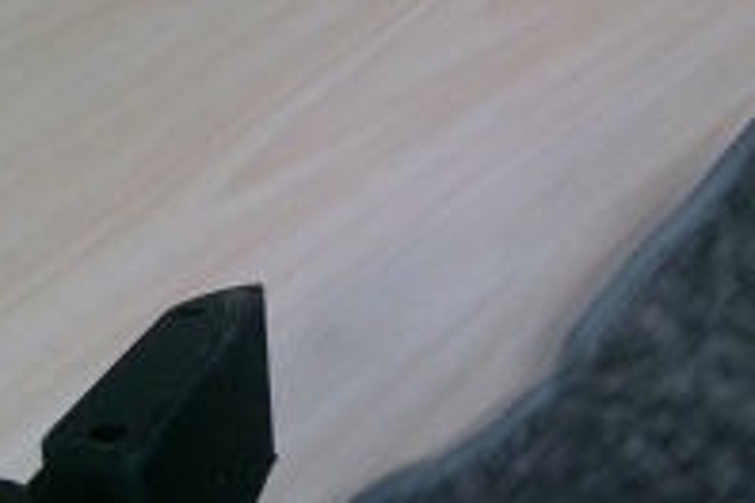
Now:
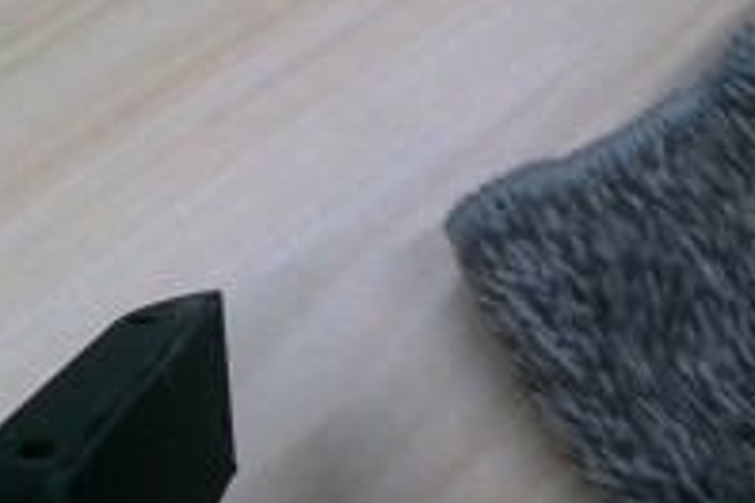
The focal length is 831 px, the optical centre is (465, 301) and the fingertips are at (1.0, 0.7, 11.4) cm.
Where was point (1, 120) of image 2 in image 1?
[18, 343]
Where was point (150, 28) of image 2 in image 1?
[142, 259]
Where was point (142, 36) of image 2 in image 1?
[136, 266]
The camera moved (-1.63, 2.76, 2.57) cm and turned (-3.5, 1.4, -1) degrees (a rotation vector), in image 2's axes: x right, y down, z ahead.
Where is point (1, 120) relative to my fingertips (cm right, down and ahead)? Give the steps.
Match in image 1: (18, 343)
Lens distortion: small
Corrected for the turn = (18, 343) rotated by (3.5, -1.4, 1) degrees = (-8, 284)
Shift in y = 284 - 120 = 164 px
Pixels from centre = 284 - 301 = -17 px
Depth = (focal length × move down - pixels from centre × move ahead) / shift = (831 × 2.76 - (-17) × 2.57) / 164 = (2293.56 - (-43.69)) / 164 = 2337.25 / 164 = 14.3 cm
Right of the camera = (x - centre x) × depth / focal length = (1 - 465) × 14.3 / 831 = -8.0 cm
Down from the camera = (y - centre y) × depth / focal length = (120 - 301) × 14.3 / 831 = -3.1 cm
From the fingertips = (right, down, depth) - fingertips = (-8.0, -3.1, 14.3) - (1.0, 0.7, 11.4) = (-9.0, -3.8, 2.9) cm
Between the fingers? no
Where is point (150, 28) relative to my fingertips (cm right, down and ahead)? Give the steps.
Match in image 1: (142, 259)
Lens distortion: small
Corrected for the turn = (142, 259) rotated by (3.5, -1.4, 1) degrees = (118, 201)
Shift in y = 201 - 28 = 173 px
Pixels from centre = 201 - 301 = -100 px
Depth = (focal length × move down - pixels from centre × move ahead) / shift = (831 × 2.76 - (-100) × 2.57) / 173 = (2293.56 - (-257)) / 173 = 2550.56 / 173 = 14.7 cm
Right of the camera = (x - centre x) × depth / focal length = (150 - 465) × 14.7 / 831 = -5.6 cm
Down from the camera = (y - centre y) × depth / focal length = (28 - 301) × 14.7 / 831 = -4.8 cm
From the fingertips = (right, down, depth) - fingertips = (-5.6, -4.8, 14.7) - (1.0, 0.7, 11.4) = (-6.6, -5.5, 3.3) cm
Between the fingers? no
